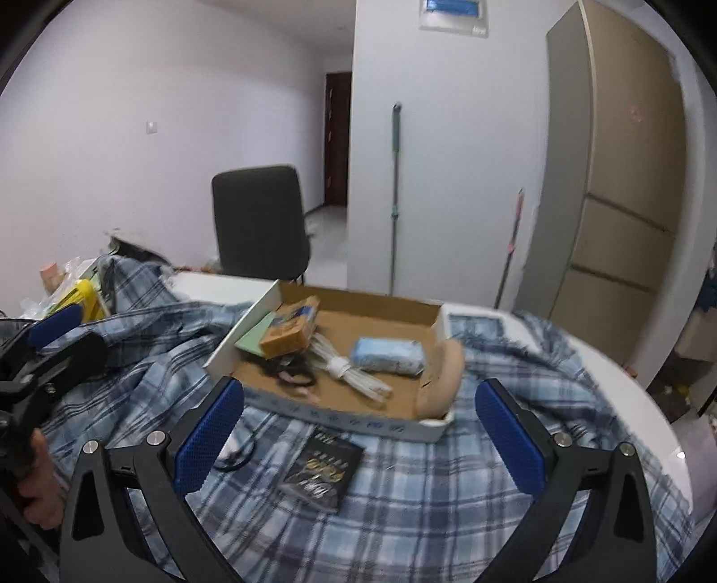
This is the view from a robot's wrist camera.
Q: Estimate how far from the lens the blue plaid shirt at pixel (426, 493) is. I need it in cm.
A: 18.6 centimeters
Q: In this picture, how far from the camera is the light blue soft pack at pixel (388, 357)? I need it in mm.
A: 294 millimeters
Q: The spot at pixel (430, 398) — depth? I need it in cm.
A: 22.2 centimeters
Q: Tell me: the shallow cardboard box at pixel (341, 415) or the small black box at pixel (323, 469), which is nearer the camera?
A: The small black box
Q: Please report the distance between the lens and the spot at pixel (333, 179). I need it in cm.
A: 388.9 centimeters
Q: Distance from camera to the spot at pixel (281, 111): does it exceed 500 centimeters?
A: Nope
